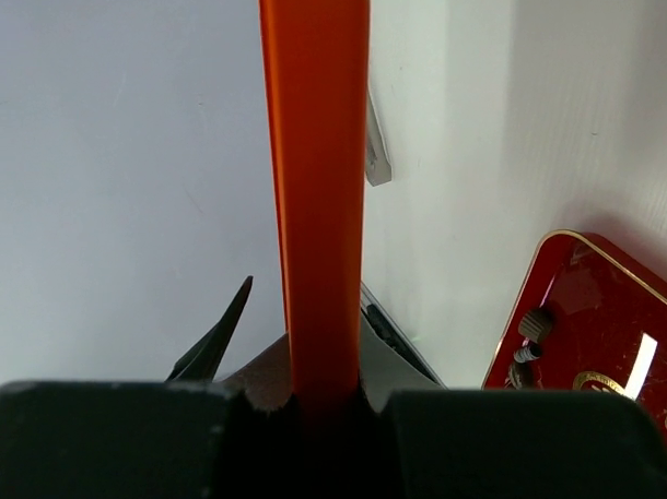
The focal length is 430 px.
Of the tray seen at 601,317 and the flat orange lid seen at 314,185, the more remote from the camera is the tray.
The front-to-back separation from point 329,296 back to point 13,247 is 58.3 cm.
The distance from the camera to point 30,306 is 70.9 cm.
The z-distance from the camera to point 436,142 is 39.2 cm.
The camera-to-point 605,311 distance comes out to 26.8 cm.
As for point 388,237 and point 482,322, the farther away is point 388,237.
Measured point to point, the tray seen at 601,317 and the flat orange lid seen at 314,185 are 28.1 cm apart.
